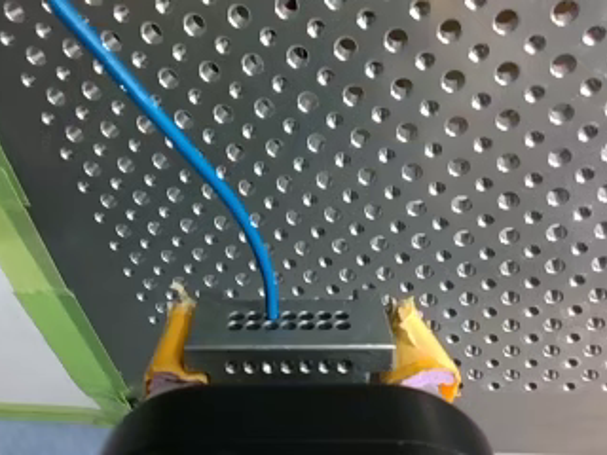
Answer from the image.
In the actual world, the perforated table located at <490, 171> is how far from the connector located at <285, 349> in mm? Leave out the unit.
Answer: 169
In the actual world, the point at <554, 126> is how far from the point at <441, 222> in mm? Leave out the unit.
Answer: 67
In the actual world, the point at <549, 279> is how far from the point at <478, 150> in mm? Leave out the unit.
Answer: 81
